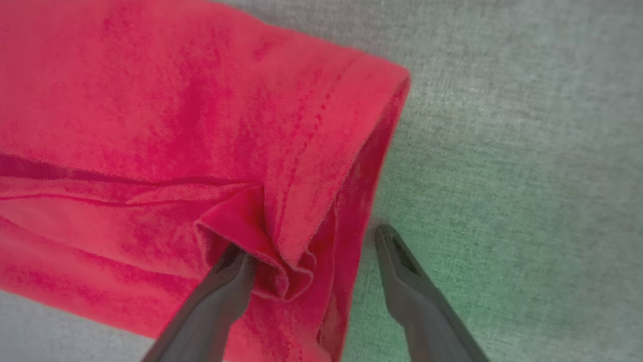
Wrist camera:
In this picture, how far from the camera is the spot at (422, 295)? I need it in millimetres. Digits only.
74
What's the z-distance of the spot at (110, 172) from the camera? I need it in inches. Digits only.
3.9
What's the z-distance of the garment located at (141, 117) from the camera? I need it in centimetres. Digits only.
9.2
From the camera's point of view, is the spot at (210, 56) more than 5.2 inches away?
No
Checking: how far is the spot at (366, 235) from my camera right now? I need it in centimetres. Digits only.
10.0
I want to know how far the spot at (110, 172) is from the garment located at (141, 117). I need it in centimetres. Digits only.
2.4
